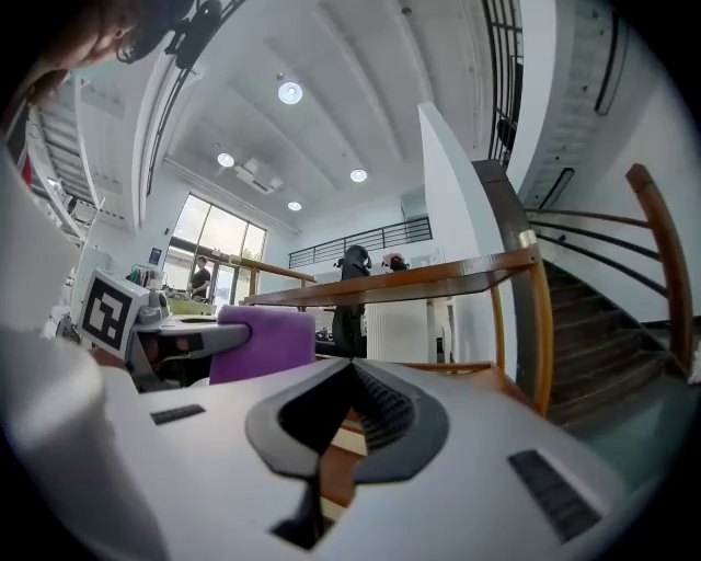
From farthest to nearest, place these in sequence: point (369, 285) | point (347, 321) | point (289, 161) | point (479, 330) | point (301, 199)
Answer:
point (301, 199) > point (289, 161) > point (347, 321) > point (479, 330) > point (369, 285)

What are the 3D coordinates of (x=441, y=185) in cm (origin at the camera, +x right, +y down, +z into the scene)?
(63.8, -67.6, 100.9)

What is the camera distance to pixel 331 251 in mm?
5753

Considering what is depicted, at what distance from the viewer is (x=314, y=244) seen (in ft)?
20.597

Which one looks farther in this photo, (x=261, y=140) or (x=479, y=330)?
(x=261, y=140)

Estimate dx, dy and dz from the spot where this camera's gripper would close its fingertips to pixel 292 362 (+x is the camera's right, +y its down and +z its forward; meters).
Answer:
(-0.076, 0.061, 0.099)

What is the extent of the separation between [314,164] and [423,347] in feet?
19.499

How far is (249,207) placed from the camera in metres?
5.100

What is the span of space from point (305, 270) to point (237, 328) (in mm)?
6218

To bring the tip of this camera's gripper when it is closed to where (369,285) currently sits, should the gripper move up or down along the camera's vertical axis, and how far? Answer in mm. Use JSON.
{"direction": "up", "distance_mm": 45}

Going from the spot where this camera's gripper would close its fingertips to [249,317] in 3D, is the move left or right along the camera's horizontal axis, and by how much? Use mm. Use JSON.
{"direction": "left", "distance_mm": 123}

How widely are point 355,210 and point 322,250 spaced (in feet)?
6.184

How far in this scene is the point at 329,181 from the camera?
5387 millimetres

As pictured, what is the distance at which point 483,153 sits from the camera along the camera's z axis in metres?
3.591

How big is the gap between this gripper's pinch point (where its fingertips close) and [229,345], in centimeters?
14.4

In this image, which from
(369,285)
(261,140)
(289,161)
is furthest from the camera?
(289,161)

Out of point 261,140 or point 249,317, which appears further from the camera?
point 261,140

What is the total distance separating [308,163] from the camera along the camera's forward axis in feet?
15.232

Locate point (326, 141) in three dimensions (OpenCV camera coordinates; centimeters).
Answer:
(-77.5, -406.0, 399.4)

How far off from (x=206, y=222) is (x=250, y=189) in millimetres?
1935

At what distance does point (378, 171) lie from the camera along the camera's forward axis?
16.975 ft

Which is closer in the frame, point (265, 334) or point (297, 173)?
point (265, 334)

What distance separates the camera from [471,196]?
0.549m

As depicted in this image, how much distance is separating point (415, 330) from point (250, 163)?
5785mm

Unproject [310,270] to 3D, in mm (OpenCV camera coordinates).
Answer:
(-1588, -351, 5994)

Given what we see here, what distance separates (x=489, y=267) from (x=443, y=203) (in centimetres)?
128.4

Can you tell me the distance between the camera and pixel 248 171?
13.002 ft
